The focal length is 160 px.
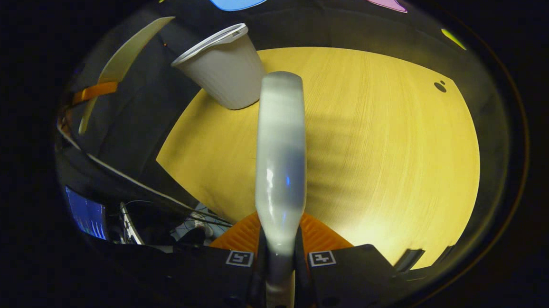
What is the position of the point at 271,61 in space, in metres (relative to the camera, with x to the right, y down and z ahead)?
(-0.013, -0.391, 0.464)

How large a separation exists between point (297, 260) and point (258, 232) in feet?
0.13

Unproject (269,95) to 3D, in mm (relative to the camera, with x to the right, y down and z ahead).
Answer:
(-4, -50, 106)

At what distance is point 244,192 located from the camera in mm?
317

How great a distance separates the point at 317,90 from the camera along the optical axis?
34.3 centimetres

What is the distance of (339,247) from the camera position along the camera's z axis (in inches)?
2.94

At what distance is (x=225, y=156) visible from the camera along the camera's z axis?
1.216ft

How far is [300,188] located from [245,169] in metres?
0.25

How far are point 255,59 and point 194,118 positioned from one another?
0.33 metres

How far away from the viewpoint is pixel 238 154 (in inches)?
14.11

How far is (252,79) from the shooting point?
13.07 inches

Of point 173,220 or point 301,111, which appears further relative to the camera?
point 173,220

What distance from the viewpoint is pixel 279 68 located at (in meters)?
0.43

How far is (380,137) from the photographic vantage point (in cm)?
25.2

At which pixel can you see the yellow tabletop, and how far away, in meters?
(389, 159), 0.231 meters

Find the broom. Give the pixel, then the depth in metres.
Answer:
(280,155), 0.099 metres

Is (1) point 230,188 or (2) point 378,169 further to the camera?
(1) point 230,188

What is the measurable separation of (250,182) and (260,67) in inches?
12.79

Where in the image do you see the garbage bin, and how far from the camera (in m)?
(225, 72), 0.277 m

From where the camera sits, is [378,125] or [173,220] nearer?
[378,125]
